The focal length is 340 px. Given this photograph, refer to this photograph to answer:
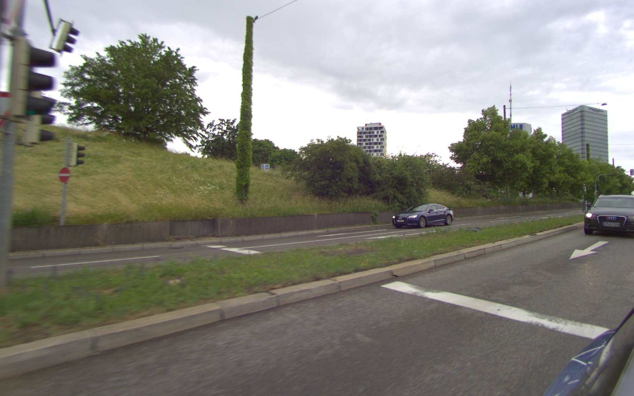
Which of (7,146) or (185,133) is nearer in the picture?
(7,146)

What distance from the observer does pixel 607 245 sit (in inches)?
409

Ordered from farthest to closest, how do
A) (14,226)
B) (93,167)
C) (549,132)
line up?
(549,132), (93,167), (14,226)

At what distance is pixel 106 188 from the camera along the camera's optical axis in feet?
54.3

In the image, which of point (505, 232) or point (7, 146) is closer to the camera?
point (505, 232)

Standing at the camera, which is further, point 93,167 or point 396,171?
point 396,171

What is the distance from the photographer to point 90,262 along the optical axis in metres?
9.10

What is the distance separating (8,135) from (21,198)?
37.5ft

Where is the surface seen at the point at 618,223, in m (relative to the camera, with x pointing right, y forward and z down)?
(11.35, 12.96, 0.91)

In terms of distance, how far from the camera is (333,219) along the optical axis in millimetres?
19474

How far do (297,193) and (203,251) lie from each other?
39.7 ft

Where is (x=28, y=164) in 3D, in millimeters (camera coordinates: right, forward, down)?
(-15182, 17520, -1694)

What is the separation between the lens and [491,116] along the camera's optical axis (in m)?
37.9

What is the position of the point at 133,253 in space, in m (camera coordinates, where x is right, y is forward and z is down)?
(-6.10, 11.16, 1.78)

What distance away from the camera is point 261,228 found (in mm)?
16498

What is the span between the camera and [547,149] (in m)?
42.5

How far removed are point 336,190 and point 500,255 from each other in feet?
44.2

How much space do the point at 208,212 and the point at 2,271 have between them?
864 cm

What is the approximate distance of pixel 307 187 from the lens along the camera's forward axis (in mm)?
22340

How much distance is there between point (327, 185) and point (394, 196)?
16.2 ft

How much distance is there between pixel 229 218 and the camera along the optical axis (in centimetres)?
1552

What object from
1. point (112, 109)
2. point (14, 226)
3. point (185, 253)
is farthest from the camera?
point (112, 109)

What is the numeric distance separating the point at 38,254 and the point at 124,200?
10.5 ft
